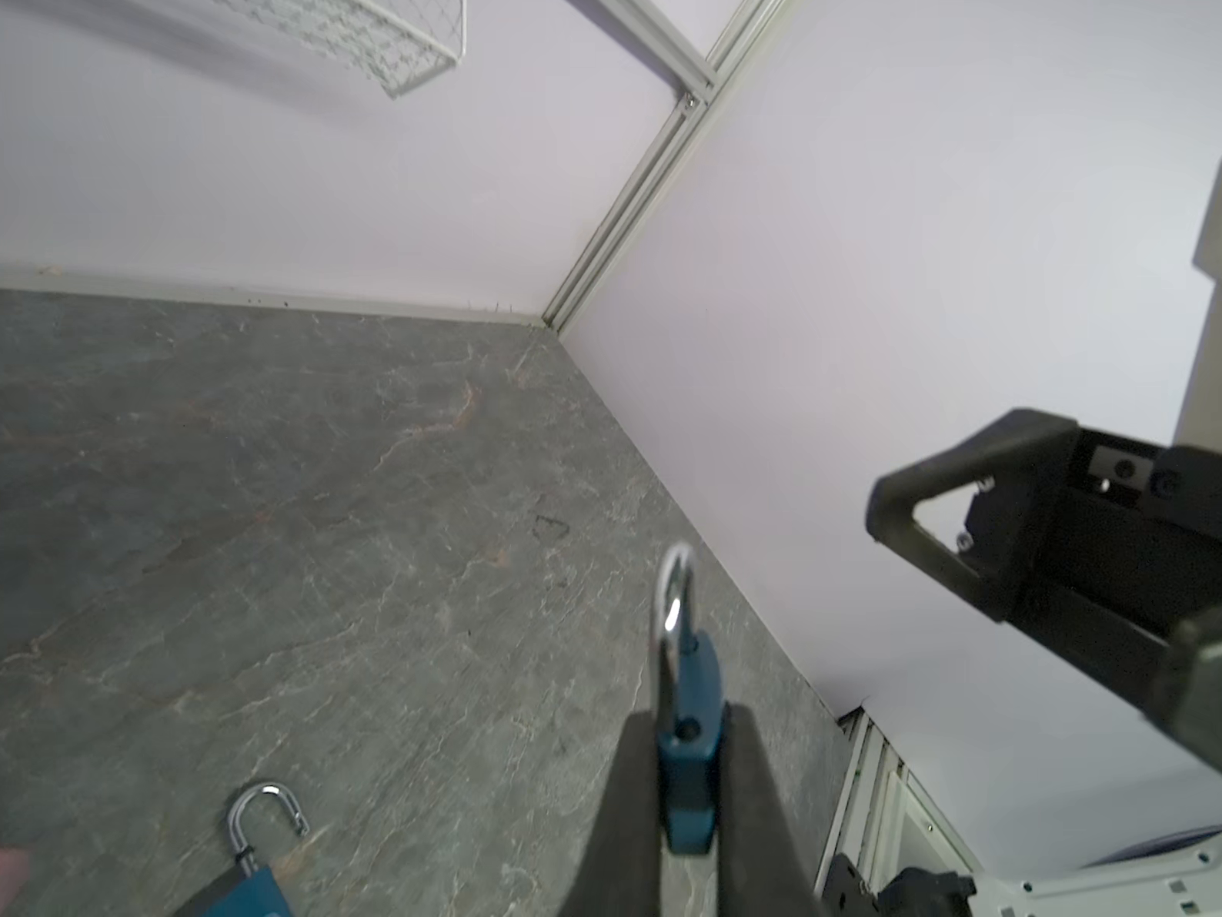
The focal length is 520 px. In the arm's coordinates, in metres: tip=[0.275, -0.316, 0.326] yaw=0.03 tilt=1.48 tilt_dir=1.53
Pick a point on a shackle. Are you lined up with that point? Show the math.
Shackle: at (670, 603)
Going straight down, the gripper lands at: (673, 748)
Error right in the picture ≈ -0.015 m
Error up in the picture ≈ 0.011 m
Picture right, in the arm's axes = (cos(yaw), sin(yaw)) = (cos(0.03), sin(0.03)) = (1.000, 0.030)
Picture up, in the arm's axes = (-sin(yaw), cos(yaw)) = (-0.030, 1.000)
Move = error right × picture right + error up × picture up = -0.015 × (1.000, 0.030) + 0.011 × (-0.030, 1.000) = (-0.015, 0.011) m
Goal = tip + move = (0.275, -0.316) + (-0.015, 0.011) = (0.260, -0.305) m
Distance to move = √((-0.015)² + 0.011²) = 0.019 m
Lined up (within 0.02 m)? 0.019 < 0.02, so yes
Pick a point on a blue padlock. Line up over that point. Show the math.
Blue padlock: at (689, 780)
Going straight down, the gripper lands at: (673, 748)
Error right in the picture ≈ -0.005 m (as if seen from straight overhead; perspective puts the point's pixel right of the landing spot)
Error up in the picture ≈ -0.011 m
Picture right, in the arm's axes = (cos(yaw), sin(yaw)) = (cos(0.03), sin(0.03)) = (1.000, 0.030)
Picture up, in the arm's axes = (-sin(yaw), cos(yaw)) = (-0.030, 1.000)
Move = error right × picture right + error up × picture up = -0.005 × (1.000, 0.030) + (-0.011) × (-0.030, 1.000) = (-0.005, -0.011) m
Goal = tip + move = (0.275, -0.316) + (-0.005, -0.011) = (0.270, -0.327) m
Distance to move = √((-0.005)² + (-0.011)²) = 0.012 m
Lined up before the move (within 0.02 m)? 0.012 < 0.02, so yes
